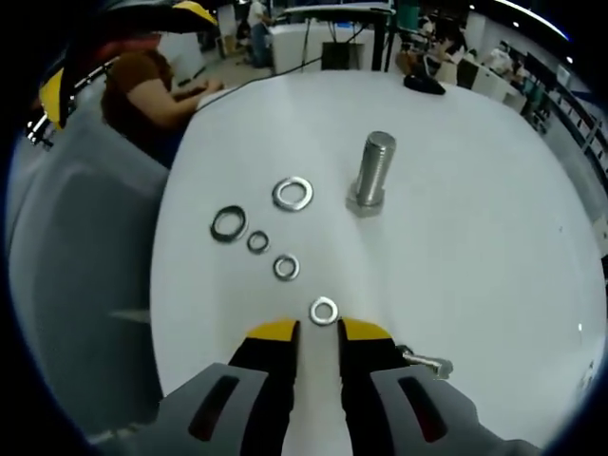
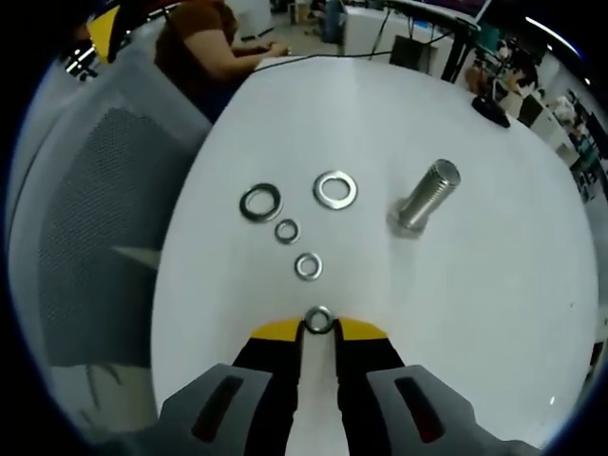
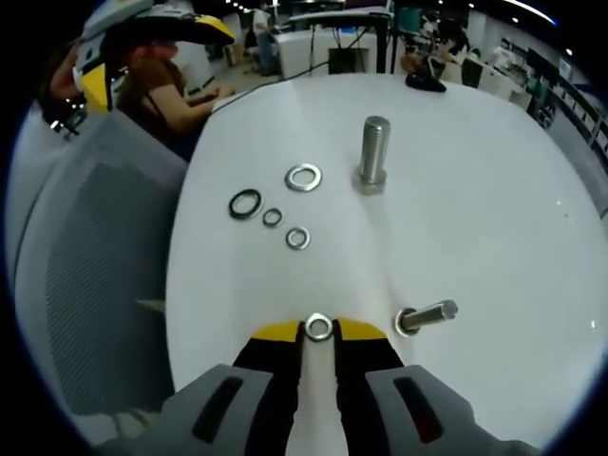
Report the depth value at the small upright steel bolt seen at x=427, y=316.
Approximately 77 mm
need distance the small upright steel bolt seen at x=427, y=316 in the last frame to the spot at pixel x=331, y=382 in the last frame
Approximately 76 mm
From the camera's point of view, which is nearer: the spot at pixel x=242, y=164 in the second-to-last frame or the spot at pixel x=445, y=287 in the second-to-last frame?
The spot at pixel x=445, y=287 in the second-to-last frame
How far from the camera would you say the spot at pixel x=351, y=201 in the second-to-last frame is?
Approximately 156 mm
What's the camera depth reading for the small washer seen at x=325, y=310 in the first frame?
Approximately 128 mm
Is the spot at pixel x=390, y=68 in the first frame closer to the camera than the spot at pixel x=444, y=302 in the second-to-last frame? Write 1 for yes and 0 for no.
0
